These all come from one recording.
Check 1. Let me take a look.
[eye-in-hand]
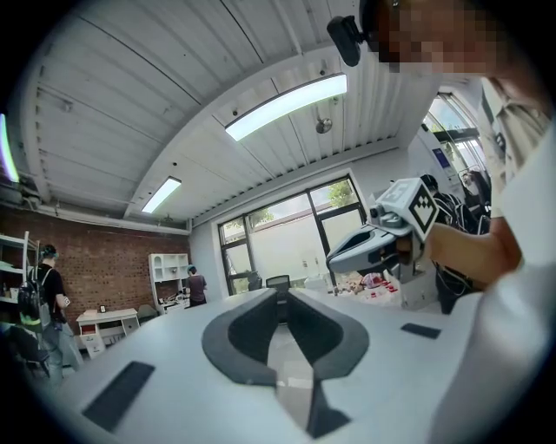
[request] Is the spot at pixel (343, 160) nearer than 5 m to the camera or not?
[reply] Yep.
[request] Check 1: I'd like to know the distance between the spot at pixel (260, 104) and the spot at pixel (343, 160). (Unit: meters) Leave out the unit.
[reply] 1.93
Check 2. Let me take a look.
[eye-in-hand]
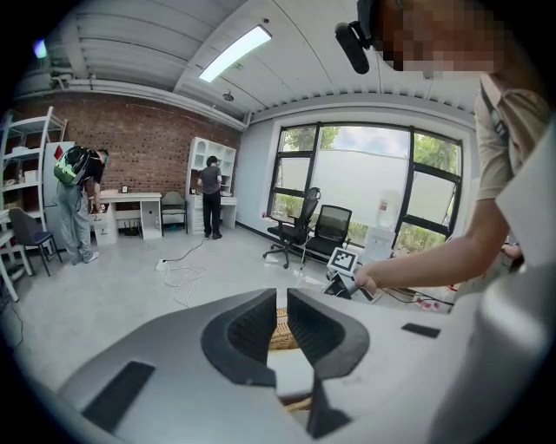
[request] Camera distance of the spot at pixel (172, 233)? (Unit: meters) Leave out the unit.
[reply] 2.10
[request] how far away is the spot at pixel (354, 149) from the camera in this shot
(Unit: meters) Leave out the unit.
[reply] 1.98
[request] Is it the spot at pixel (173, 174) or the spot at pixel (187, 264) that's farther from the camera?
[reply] spot at pixel (173, 174)
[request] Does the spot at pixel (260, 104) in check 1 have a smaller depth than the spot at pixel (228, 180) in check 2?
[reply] Yep.
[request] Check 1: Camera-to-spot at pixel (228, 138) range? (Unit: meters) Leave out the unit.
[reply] 1.49
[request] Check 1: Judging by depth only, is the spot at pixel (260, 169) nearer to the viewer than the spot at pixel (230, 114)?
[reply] Nope.
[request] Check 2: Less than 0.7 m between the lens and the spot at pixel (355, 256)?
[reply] Yep.
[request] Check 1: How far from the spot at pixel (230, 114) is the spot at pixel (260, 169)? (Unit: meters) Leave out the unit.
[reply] 1.17
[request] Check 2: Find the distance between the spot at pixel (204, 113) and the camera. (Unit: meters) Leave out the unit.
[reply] 2.09
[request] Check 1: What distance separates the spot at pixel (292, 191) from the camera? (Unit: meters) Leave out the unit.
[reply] 2.77
